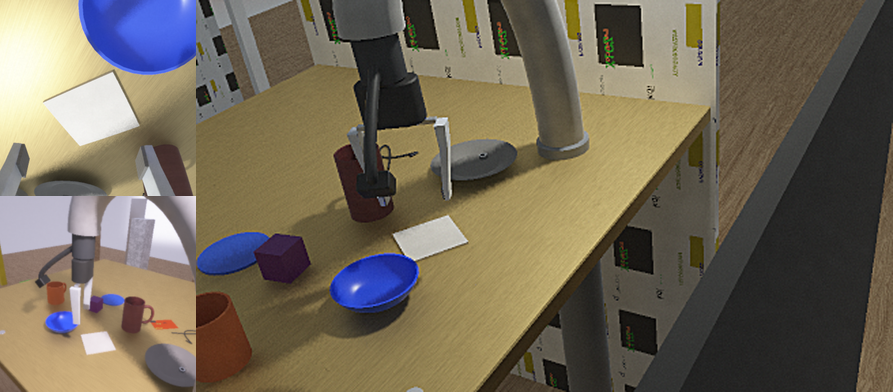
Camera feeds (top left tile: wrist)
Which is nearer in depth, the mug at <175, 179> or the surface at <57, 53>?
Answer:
surface at <57, 53>
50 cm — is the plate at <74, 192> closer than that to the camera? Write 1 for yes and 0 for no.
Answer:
1
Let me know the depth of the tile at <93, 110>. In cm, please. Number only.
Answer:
22.0
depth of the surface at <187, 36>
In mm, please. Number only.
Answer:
155
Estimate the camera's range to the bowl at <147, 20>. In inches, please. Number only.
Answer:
6.2
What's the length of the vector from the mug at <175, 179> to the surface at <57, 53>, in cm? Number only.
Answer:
20.8
